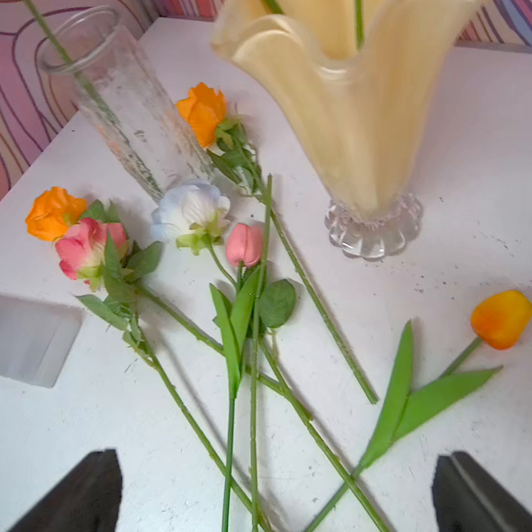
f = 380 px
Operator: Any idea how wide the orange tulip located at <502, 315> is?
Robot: 44 mm
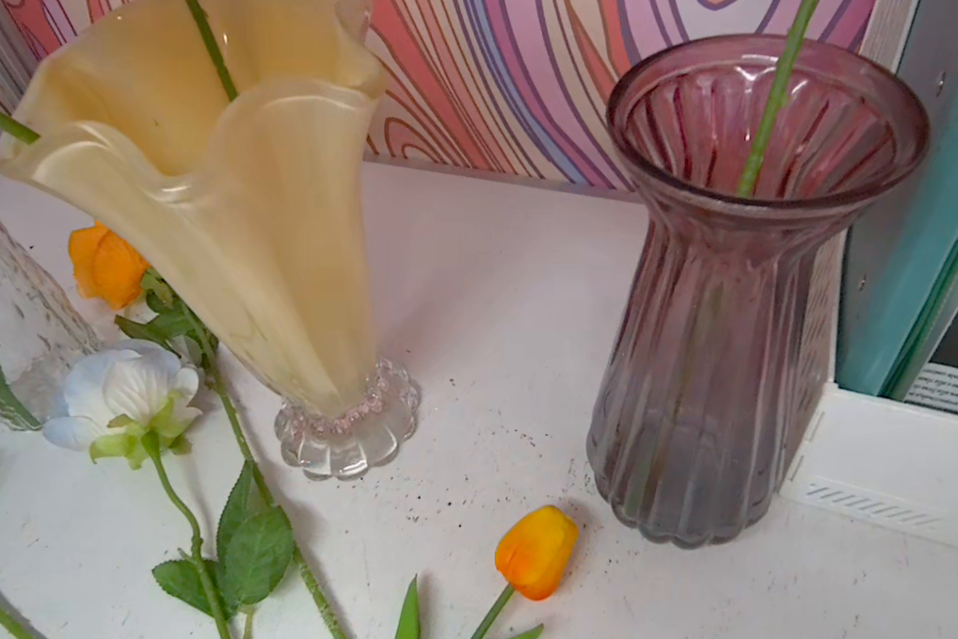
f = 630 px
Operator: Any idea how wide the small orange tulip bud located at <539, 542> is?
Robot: 34 mm
